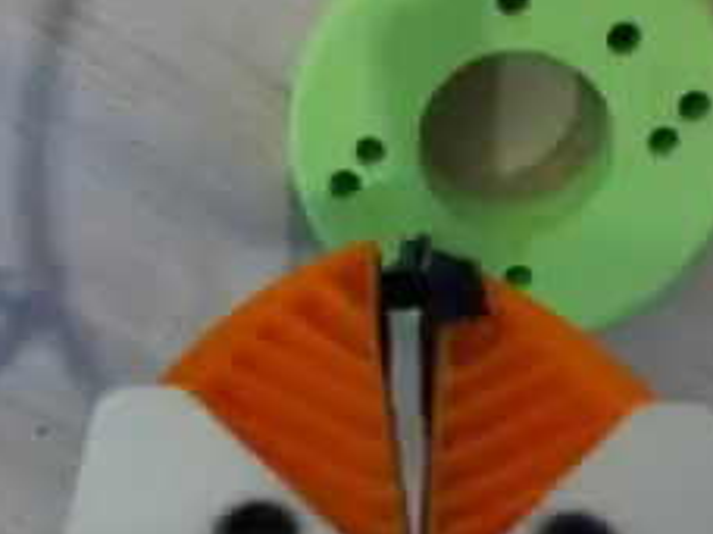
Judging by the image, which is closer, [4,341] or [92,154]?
[92,154]

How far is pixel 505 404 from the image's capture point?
16.2cm

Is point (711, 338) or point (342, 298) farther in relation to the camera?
point (711, 338)

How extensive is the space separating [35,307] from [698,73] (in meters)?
0.154

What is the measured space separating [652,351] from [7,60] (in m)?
0.154

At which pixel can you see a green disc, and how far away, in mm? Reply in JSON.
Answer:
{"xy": [520, 129], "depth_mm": 234}

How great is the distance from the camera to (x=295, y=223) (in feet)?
0.822

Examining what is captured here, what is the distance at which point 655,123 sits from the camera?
0.215 m

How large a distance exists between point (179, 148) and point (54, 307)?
0.050 meters

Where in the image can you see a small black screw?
(423, 285)

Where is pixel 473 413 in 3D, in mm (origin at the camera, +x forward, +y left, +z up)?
(159, -16, -20)

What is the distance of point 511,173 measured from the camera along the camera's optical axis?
9.35 inches

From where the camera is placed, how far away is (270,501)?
142 mm

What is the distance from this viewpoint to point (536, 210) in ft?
0.772

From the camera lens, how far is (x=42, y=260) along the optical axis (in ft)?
0.849

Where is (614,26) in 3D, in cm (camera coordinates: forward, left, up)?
(21.0, -4.8, 4.5)

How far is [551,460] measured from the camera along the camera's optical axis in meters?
0.151

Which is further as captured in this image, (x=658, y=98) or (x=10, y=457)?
(x=10, y=457)

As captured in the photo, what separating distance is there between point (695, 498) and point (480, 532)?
0.028 metres
